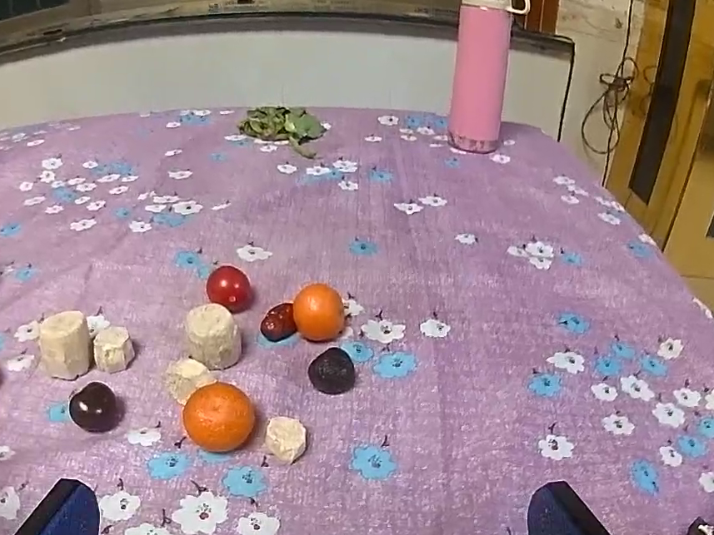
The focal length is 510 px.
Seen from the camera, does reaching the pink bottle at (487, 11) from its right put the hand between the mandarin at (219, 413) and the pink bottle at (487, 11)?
no
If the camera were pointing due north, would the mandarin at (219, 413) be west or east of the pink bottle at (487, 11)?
west
